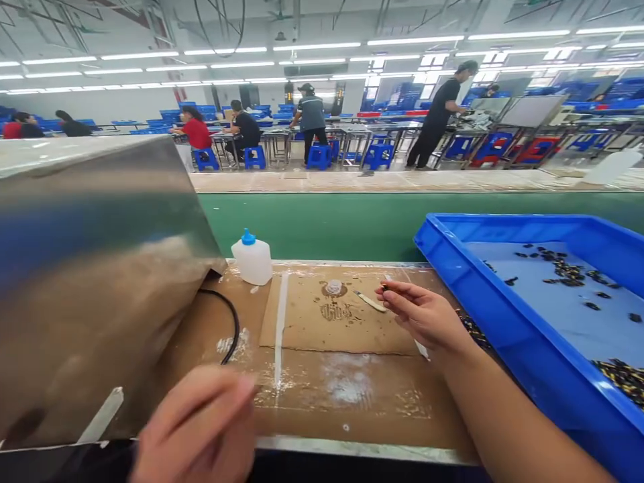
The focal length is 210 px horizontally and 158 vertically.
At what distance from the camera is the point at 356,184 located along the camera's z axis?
3.836 feet

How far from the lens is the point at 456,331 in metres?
0.332

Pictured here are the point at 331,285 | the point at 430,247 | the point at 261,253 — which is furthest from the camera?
the point at 430,247

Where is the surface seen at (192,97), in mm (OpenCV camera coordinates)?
(-3677, -5420, 5426)

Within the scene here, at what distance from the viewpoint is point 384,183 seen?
1.220 metres

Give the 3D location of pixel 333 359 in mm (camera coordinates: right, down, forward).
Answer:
(17, 271, 371)

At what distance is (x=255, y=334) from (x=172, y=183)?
0.386 m

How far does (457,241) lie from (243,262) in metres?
0.473

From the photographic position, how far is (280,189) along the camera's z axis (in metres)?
1.052

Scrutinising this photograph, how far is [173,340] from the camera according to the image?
0.359m

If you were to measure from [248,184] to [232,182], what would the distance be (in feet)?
0.437

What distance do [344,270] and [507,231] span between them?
1.616 feet

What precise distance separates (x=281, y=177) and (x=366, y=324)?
3.687 ft

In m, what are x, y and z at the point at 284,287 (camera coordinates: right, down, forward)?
(-0.093, 0.146, 0.497)

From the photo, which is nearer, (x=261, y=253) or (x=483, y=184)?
(x=261, y=253)

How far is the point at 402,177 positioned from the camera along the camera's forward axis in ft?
4.354

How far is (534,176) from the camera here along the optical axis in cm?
149.3

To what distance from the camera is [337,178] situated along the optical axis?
4.025 ft

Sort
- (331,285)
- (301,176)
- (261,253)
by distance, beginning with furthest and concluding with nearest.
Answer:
(301,176) → (331,285) → (261,253)

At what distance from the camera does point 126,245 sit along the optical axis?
0.807 ft

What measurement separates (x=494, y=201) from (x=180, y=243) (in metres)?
1.201

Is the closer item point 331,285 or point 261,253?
point 261,253
